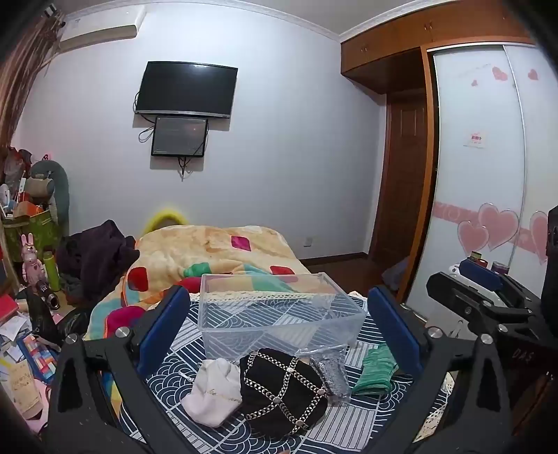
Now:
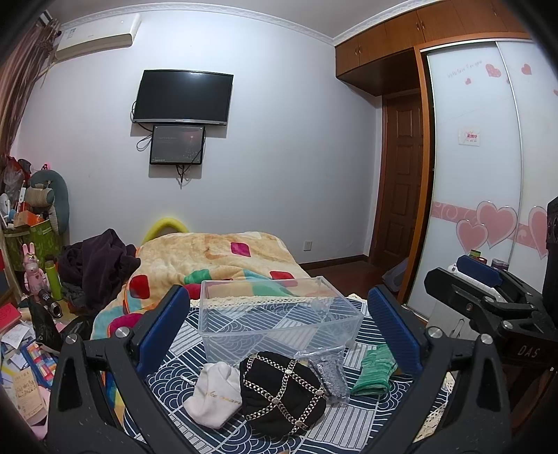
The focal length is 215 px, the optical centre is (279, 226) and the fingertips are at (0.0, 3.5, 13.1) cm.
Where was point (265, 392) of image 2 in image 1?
[266, 390]
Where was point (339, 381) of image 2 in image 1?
[340, 380]
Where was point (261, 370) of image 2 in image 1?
[262, 367]
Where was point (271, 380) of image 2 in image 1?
[273, 379]
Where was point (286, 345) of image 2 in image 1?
[286, 342]
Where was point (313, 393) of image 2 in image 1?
[314, 392]
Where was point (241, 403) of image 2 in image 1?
[241, 402]
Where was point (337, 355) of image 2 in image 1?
[339, 353]
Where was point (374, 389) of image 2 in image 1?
[375, 389]
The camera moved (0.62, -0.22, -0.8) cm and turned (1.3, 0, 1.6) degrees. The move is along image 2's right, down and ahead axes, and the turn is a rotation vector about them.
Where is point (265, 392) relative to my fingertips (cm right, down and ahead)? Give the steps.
In image 1: (266, 390)
Lens distortion: too large to triangulate
Depth by eye: about 17.5 cm
Right of the camera: about -1.5 cm
Down from the camera: about 17.3 cm
Offset = (right, down, depth) - fingertips = (-1.5, 17.3, 17.5) - (0.0, 3.5, 13.1) = (-1.5, 13.8, 4.4) cm
If I closed now, would that point be between the fingertips? no
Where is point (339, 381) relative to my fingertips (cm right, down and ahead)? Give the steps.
In image 1: (340, 380)
Lens distortion: too large to triangulate
Depth by eye: about 22.3 cm
Right of the camera: about 8.0 cm
Down from the camera: about 20.7 cm
Offset = (right, down, depth) - fingertips = (8.0, 20.7, 22.3) - (0.0, 3.5, 13.1) = (8.0, 17.2, 9.2) cm
If I closed now, would that point be between the fingertips? no
